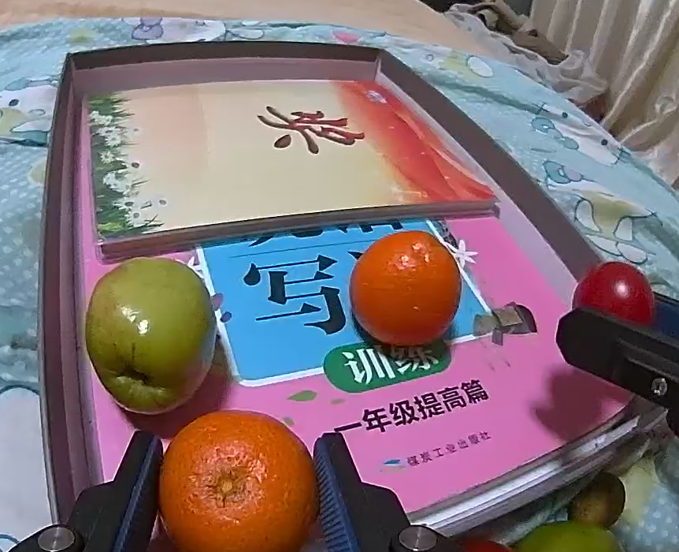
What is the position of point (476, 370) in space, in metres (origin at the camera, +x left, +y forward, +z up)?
(-0.054, 0.180, -0.035)

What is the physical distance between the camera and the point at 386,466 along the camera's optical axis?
14.4 centimetres

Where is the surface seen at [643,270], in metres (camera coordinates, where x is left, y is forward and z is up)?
(-0.195, 0.266, 0.008)

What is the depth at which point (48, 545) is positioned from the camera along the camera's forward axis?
0.203 ft

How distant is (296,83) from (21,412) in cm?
26.0

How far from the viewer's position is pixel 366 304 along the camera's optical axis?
0.544 ft

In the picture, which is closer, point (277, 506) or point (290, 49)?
point (277, 506)

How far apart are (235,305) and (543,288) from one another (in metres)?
0.149

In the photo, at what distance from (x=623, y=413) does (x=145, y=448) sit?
6.96 inches

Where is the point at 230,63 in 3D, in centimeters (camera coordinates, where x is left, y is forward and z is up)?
(6.6, 29.3, 14.1)

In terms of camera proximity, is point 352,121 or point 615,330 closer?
point 615,330

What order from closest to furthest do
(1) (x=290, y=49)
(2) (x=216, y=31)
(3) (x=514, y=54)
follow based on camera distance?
(1) (x=290, y=49)
(2) (x=216, y=31)
(3) (x=514, y=54)

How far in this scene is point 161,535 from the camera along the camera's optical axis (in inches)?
4.22

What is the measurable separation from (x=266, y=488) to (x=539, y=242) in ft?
0.645

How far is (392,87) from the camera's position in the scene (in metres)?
0.333

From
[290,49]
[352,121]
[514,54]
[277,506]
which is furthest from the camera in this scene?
[514,54]

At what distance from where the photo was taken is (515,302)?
215mm

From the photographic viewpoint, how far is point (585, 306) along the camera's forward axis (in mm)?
137

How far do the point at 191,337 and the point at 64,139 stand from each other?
5.47 inches

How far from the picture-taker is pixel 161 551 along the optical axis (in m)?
0.104

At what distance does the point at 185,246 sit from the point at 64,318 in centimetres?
6.2

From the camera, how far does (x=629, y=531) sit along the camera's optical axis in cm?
15.6

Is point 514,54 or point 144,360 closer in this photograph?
point 144,360
